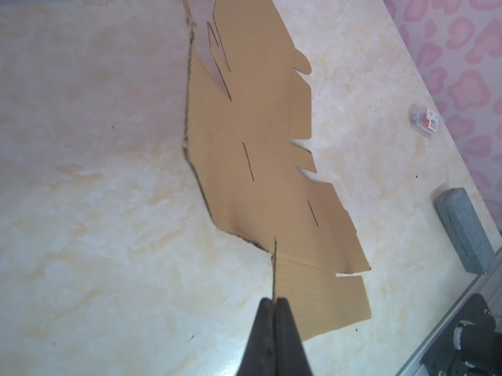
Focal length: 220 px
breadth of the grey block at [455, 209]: 71 mm
